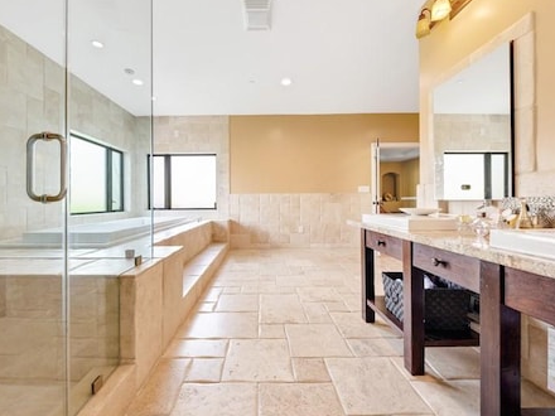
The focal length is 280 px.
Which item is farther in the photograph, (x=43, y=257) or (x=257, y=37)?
(x=257, y=37)

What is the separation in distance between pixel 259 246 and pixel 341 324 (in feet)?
10.6

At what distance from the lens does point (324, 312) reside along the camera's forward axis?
2304 mm

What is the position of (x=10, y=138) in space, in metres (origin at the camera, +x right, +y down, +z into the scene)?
(-1.78, -0.47, 1.72)

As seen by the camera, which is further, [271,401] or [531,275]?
[271,401]

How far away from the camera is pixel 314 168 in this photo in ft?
17.2

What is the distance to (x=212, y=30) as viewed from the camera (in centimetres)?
269

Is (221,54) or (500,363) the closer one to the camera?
(500,363)

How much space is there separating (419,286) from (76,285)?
1.68m

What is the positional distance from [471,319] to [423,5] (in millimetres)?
2496

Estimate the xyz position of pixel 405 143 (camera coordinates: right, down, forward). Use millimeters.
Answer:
(2300, -1195, 5238)

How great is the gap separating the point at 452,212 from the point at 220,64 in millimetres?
2974

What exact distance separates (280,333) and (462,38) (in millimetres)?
2376

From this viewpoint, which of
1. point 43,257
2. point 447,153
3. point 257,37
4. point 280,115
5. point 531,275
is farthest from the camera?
point 280,115

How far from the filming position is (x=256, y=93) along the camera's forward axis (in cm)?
430

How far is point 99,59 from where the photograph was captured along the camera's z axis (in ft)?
6.74

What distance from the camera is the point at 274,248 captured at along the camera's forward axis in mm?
5133

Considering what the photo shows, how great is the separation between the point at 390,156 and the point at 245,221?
3.44m

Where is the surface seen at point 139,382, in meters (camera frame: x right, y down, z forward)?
(-0.67, 0.84, 1.32)

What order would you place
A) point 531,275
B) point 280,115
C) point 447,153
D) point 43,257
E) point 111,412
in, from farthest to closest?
point 280,115 > point 447,153 > point 43,257 > point 111,412 > point 531,275

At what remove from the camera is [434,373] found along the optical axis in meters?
1.53

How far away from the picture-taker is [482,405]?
1029 mm

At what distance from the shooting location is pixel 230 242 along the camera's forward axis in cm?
512
